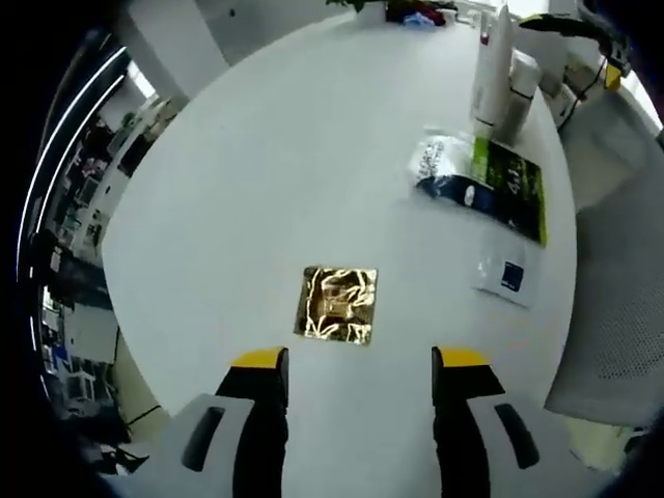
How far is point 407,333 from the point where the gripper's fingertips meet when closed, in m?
0.058

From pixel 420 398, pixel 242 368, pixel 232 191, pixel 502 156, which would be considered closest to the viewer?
pixel 242 368

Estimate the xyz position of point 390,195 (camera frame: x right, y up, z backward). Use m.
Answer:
(0.035, 0.058, -0.203)

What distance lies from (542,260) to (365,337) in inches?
7.14

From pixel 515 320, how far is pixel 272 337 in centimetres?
21.4

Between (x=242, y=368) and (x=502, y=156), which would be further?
(x=502, y=156)

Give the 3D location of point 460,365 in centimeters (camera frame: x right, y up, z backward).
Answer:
(4.8, -5.0, -8.3)

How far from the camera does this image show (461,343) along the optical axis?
149 mm

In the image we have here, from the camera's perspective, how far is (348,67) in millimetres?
330

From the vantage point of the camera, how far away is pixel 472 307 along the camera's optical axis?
15.7 centimetres

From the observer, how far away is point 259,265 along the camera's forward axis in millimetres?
205

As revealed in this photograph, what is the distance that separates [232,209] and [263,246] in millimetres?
80

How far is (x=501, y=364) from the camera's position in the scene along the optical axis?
135mm

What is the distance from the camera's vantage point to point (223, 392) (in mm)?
62

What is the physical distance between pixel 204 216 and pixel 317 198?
171 mm

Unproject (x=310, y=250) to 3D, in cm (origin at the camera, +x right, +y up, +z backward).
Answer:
(-4.0, 0.5, -19.9)

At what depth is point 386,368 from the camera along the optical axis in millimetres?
155

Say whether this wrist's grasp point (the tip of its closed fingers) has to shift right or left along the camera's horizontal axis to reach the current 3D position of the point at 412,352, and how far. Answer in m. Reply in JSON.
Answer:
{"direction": "right", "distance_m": 0.048}

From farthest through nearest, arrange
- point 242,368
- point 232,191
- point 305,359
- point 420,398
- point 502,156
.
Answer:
1. point 232,191
2. point 502,156
3. point 305,359
4. point 420,398
5. point 242,368

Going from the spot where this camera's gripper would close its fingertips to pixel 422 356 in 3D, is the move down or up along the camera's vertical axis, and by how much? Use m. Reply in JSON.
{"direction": "down", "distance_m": 0.027}

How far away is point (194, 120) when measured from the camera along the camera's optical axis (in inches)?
16.29

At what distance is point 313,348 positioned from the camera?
0.170 metres

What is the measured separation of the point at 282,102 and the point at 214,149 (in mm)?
152

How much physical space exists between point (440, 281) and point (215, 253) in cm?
24.1

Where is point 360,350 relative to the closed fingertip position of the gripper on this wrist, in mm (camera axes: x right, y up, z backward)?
(8, -24, -39)

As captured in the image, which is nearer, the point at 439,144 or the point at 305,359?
the point at 305,359
